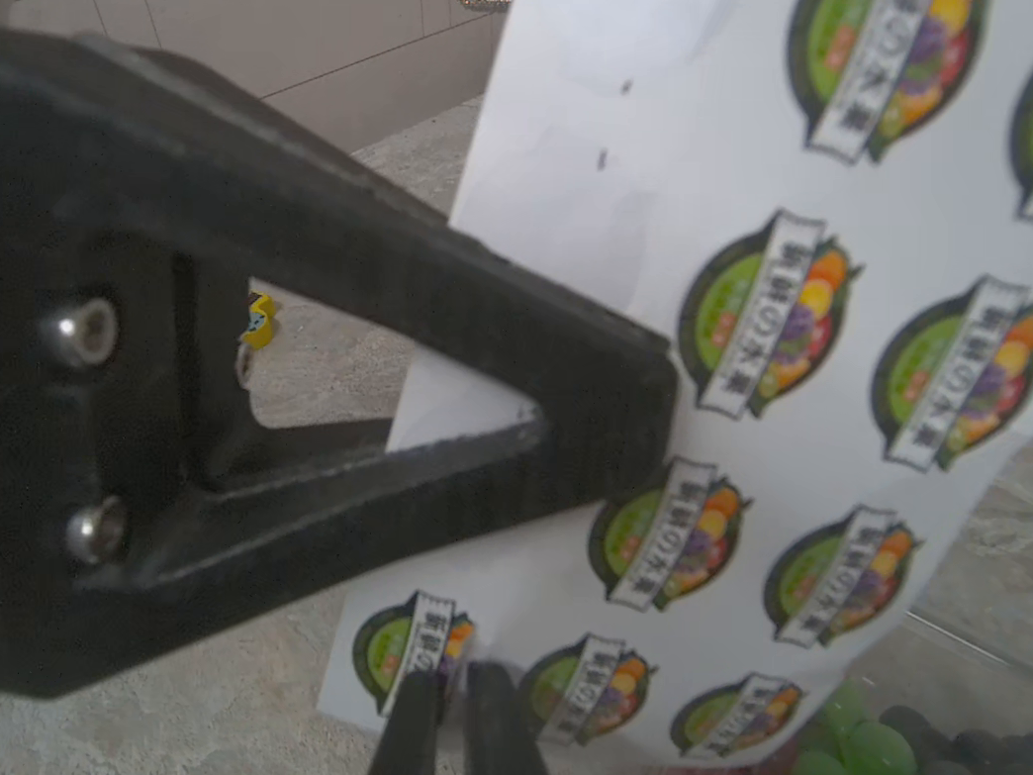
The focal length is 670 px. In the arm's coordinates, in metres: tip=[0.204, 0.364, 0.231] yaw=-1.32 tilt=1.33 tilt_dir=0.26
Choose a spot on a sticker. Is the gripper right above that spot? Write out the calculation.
Sticker: pixel (890, 11)
Going straight down, the gripper lands at: (453, 698)
Offset right in the image ≈ 0.049 m
Offset up in the image ≈ 0.031 m
Image right, in the arm's axes = (cos(yaw), sin(yaw)) = (cos(-1.32), sin(-1.32)) = (0.248, -0.969)
Image up, in the arm's axes = (-sin(yaw), cos(yaw)) = (0.969, 0.248)
Move = offset right × image right + offset up × image up = 0.049 × (0.248, -0.969) + 0.031 × (0.969, 0.248) = (0.042, -0.040) m
Goal = tip + move = (0.204, 0.364) + (0.042, -0.040) = (0.246, 0.324) m
Distance to move = √(0.042² + (-0.040)²) = 0.058 m
Lined up (within 0.02 m)? 0.058 ≥ 0.02, so no
